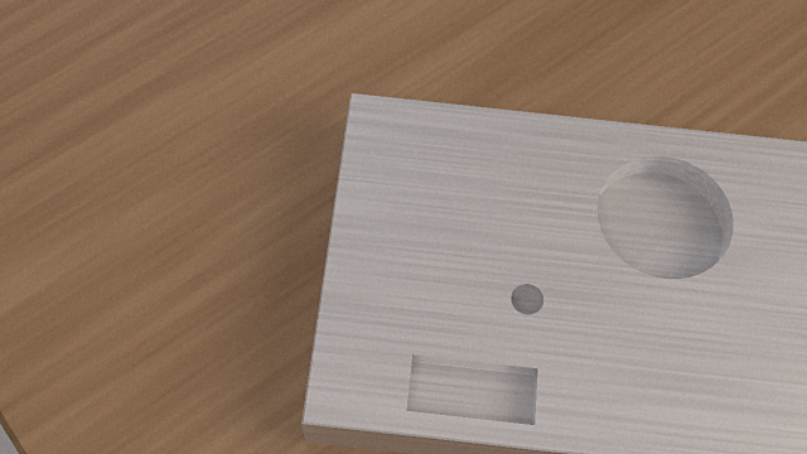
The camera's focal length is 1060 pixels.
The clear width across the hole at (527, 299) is 1 cm.
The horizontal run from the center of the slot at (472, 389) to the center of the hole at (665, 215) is 8 cm.
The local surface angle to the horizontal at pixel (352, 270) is 0°.
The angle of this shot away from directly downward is 25°.
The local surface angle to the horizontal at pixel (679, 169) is 90°.
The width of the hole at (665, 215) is 4 cm.
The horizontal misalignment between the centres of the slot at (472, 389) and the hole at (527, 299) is 3 cm.
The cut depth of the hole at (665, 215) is 1 cm.
